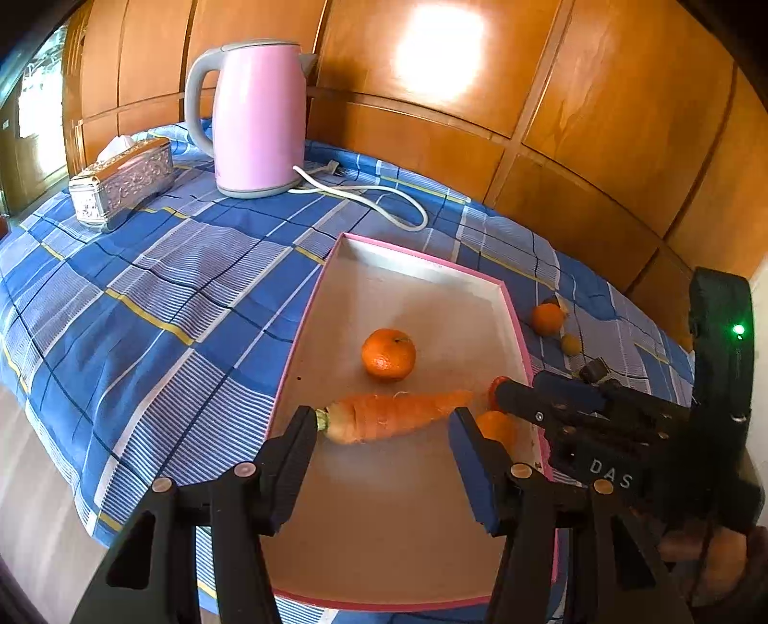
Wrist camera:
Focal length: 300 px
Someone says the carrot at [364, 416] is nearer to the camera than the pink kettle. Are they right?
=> yes
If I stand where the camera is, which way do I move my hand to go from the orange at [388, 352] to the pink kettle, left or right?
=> left
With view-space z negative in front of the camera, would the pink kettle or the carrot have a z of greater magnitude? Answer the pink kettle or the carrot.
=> the pink kettle
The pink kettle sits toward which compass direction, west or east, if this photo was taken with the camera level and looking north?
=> west
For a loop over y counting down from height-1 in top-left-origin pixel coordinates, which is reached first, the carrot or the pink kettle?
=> the carrot
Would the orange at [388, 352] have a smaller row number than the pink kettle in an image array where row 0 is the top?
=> no
